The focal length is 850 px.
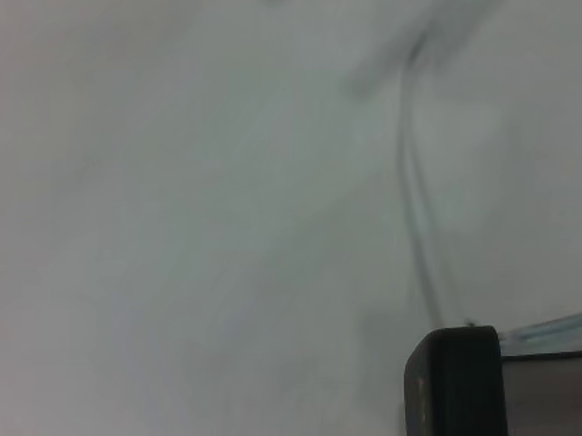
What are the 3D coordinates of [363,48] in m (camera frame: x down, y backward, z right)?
(-0.073, -0.369, 0.031)

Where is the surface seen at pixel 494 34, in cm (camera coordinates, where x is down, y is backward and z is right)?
(-7.4, -35.0, 8.2)

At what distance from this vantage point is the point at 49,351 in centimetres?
37.2

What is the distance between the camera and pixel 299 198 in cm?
36.1

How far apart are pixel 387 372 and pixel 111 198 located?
0.15m

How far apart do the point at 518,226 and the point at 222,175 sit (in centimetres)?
13.0

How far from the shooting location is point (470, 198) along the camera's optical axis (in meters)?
0.33

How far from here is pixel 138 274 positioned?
374mm

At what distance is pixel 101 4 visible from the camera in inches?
16.73

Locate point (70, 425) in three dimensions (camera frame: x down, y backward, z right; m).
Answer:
(0.087, -0.358, -0.092)

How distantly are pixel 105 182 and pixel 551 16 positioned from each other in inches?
8.11

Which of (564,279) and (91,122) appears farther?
(91,122)

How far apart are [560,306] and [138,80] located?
0.714 feet

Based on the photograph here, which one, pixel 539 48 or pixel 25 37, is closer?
pixel 539 48

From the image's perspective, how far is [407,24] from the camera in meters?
0.36

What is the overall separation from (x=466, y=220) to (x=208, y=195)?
11.4 cm

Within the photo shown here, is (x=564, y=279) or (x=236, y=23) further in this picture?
(x=236, y=23)

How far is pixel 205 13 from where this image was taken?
405mm

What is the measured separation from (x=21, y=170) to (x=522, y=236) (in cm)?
23.4

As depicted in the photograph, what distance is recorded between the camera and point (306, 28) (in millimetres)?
384

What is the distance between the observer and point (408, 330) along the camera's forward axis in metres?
0.33
